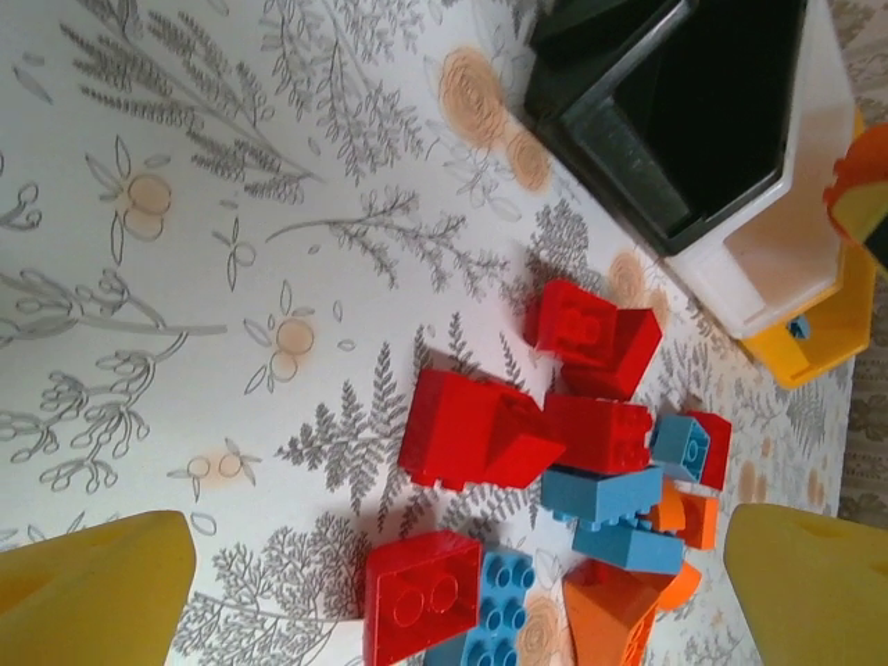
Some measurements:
Input: As the camera sees it, on which side, left or right, is the red plastic brick seen at (423, 579) free to be touched without a sideways swipe also catching the small red lego seen at (572, 325)?
1. right
2. left
Output: 2.
Input: A vertical partition drawn in the image halfway between the red plastic brick seen at (423, 579) and the small red lego seen at (572, 325) splits the picture in two. Which part holds the small red lego seen at (572, 325): left or right?
1. left
2. right
Output: 2.
